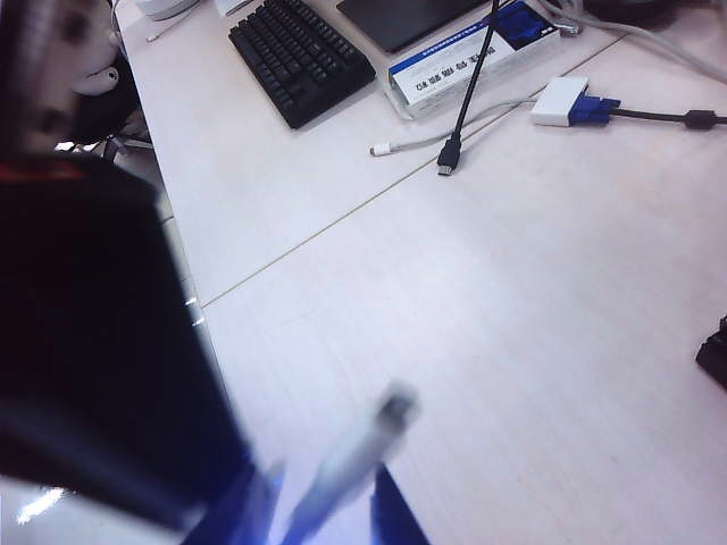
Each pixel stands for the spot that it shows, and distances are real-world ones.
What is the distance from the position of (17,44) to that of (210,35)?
1.030 m

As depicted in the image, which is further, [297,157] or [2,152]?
[297,157]

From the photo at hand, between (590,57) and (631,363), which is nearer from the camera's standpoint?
(631,363)

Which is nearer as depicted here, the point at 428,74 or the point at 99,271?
the point at 99,271

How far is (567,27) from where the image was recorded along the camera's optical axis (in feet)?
1.973

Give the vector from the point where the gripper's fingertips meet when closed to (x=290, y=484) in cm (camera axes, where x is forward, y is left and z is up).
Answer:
(30.8, 5.3, -12.9)

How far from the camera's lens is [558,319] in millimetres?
405

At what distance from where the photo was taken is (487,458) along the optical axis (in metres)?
0.363

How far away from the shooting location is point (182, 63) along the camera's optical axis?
98.8cm

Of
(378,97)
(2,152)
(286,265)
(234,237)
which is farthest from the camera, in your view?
(378,97)

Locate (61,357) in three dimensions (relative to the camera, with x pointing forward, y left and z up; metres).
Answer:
(0.102, 0.061, -0.017)

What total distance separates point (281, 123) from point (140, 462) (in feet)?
2.238

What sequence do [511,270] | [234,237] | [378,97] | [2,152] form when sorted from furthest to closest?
[378,97] > [234,237] > [511,270] > [2,152]

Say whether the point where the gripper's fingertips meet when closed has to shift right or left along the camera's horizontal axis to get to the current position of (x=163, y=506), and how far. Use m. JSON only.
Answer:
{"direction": "left", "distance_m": 0.031}

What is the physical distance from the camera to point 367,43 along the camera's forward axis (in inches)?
30.35

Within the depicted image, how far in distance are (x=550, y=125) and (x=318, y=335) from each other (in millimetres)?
317

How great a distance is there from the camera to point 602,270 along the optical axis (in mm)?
417

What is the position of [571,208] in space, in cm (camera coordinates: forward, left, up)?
(46.3, -18.0, 5.6)

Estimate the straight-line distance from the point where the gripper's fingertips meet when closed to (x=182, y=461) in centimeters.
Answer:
3.1

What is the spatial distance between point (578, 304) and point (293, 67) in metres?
0.535

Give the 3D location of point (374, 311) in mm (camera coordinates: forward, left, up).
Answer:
(473, -4, -38)

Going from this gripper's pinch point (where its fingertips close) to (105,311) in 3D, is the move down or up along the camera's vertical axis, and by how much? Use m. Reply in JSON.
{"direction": "up", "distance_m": 0.028}

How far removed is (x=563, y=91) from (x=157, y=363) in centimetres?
52.7

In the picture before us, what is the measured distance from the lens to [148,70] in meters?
1.028

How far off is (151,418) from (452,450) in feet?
0.998

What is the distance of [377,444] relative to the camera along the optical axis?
0.398m

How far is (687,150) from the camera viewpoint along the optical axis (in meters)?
0.455
